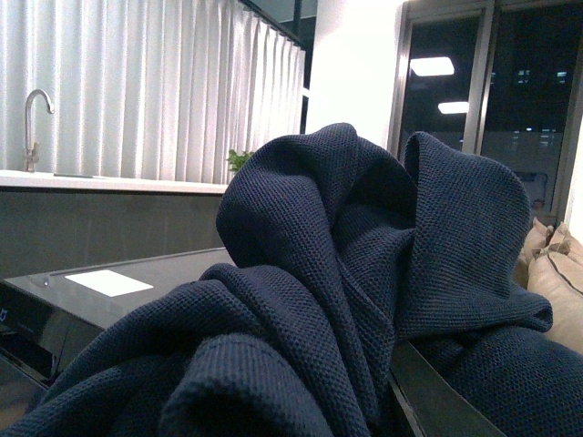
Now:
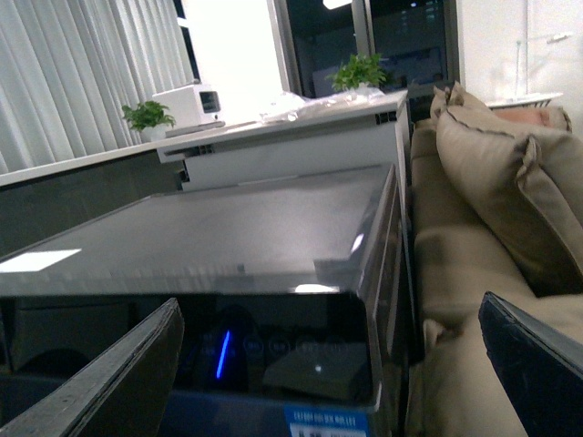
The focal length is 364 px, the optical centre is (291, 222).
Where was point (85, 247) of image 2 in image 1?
[156, 284]
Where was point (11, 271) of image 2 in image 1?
[86, 286]
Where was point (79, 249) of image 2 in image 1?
[151, 286]
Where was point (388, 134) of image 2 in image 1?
hidden
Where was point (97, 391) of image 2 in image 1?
on the gripper
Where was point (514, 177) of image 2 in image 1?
out of view
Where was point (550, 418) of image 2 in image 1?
on the gripper
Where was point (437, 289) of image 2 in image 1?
out of view
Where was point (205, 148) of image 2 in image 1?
hidden
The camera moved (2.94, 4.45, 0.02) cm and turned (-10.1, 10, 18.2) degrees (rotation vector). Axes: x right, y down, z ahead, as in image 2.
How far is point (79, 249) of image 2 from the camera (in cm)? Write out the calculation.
Same point in image 1: (151, 286)
Lens distortion: small
Corrected for the turn = (151, 286) rotated by (10.1, -10, -18.2) degrees = (97, 278)
Shift in y = 278 − 249 = 29 px
Pixels from centre = 278 − 222 = 56 px
Depth = (focal length × move down − pixels from centre × move ahead) ÷ shift = (364 × 4.45 − 56 × 0.02) ÷ 29 = (1619.8 − 1.12) ÷ 29 = 1618.68 ÷ 29 = 55.8 cm
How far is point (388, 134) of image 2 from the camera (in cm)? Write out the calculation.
Same point in image 1: hidden, so can't triangulate
Depth ≈ 77.7 cm
